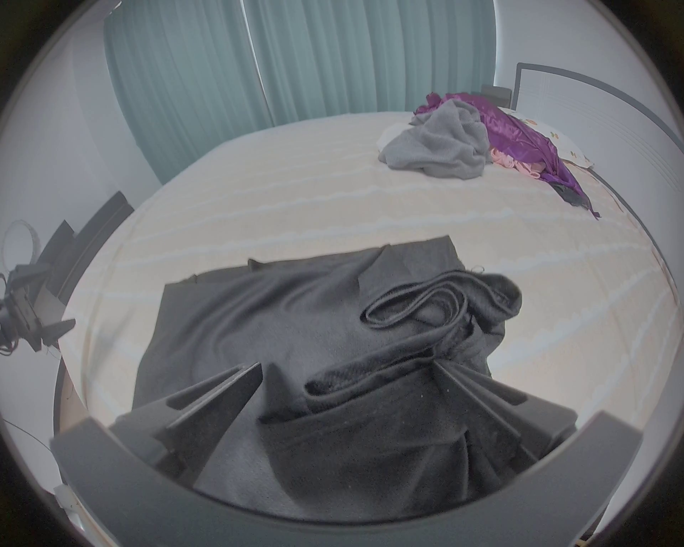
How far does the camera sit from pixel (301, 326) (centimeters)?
12.2 cm.
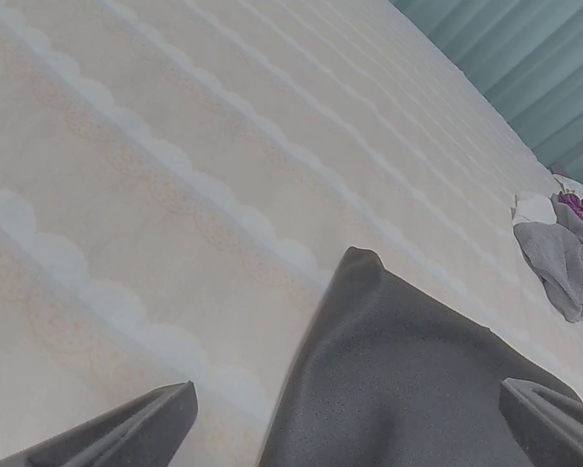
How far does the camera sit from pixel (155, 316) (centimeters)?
12.8 cm.
